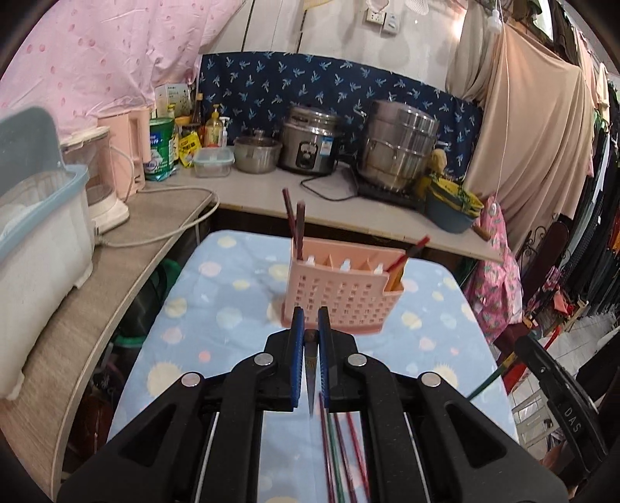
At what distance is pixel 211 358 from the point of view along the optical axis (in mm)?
310

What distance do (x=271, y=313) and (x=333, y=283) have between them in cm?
14.6

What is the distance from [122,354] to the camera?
0.411 metres

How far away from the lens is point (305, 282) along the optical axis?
1.067 ft

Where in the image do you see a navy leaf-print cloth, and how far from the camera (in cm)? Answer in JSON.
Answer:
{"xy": [329, 89], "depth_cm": 90.5}

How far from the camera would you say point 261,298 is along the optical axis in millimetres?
429

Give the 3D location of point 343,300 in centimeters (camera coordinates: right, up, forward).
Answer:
(4.9, -7.4, 34.5)

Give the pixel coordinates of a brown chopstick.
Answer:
(311,372)

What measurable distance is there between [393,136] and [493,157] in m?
0.670

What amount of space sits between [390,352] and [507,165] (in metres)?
1.202

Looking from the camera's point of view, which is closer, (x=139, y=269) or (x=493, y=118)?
(x=139, y=269)

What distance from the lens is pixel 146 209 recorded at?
1.566ft

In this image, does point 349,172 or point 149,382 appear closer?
point 149,382

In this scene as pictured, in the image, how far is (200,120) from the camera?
85.5 cm

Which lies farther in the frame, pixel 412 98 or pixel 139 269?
pixel 412 98

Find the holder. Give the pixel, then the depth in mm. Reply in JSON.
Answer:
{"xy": [341, 294], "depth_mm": 336}

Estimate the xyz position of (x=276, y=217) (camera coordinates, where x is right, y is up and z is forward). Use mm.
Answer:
(-97, 93, 661)

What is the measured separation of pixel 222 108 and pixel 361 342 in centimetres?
119.8

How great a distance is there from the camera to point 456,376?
0.336 metres

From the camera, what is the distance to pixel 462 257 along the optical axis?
2.810ft
